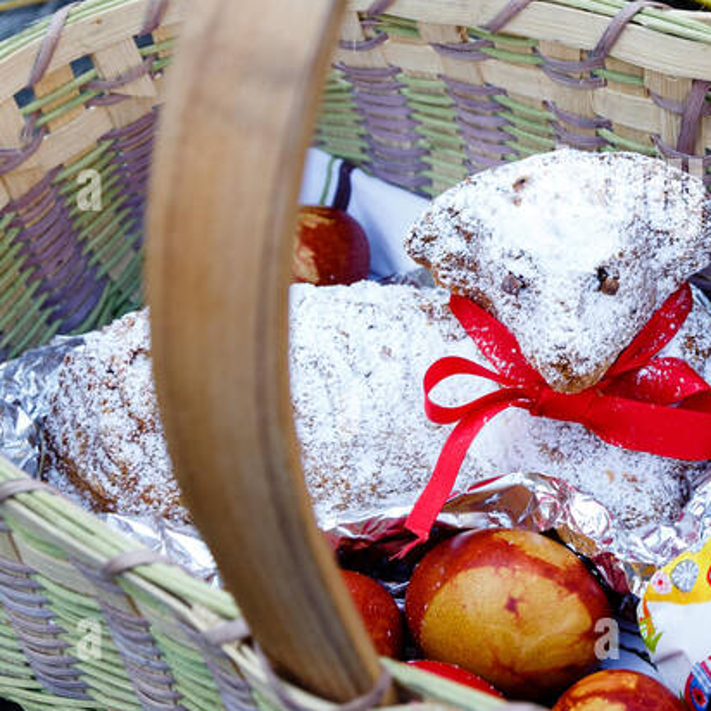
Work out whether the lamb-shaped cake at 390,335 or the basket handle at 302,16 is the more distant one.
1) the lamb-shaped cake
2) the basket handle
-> 1)
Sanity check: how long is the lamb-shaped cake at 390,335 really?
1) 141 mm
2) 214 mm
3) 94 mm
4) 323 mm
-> 2)
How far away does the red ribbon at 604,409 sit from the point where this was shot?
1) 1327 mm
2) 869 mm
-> 2)
